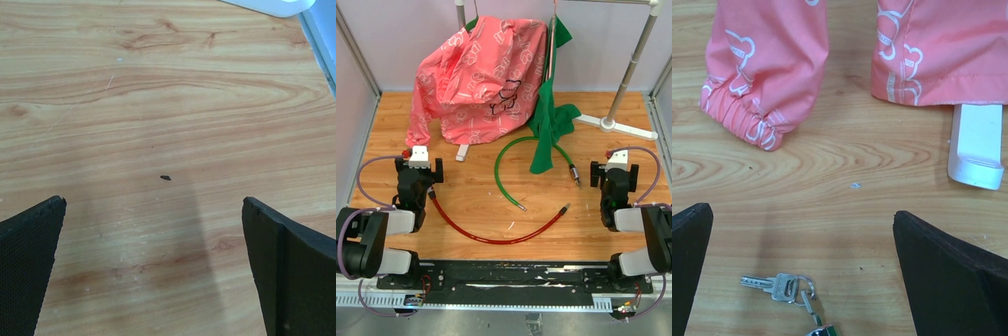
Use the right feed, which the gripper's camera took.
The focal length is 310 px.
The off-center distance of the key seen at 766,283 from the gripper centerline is 2.5 cm left.
